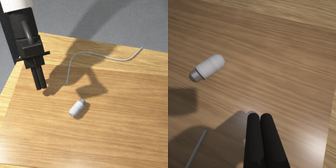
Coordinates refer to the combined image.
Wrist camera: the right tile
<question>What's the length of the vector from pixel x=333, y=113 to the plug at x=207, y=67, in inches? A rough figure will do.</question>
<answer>7 in</answer>
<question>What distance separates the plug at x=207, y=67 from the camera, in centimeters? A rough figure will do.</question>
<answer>16 cm</answer>
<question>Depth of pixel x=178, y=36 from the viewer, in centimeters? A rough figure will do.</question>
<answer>21 cm</answer>
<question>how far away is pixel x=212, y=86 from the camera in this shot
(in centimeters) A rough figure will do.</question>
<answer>17 cm</answer>
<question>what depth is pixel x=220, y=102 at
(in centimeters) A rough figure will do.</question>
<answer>16 cm</answer>
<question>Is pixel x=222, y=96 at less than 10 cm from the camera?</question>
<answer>no</answer>
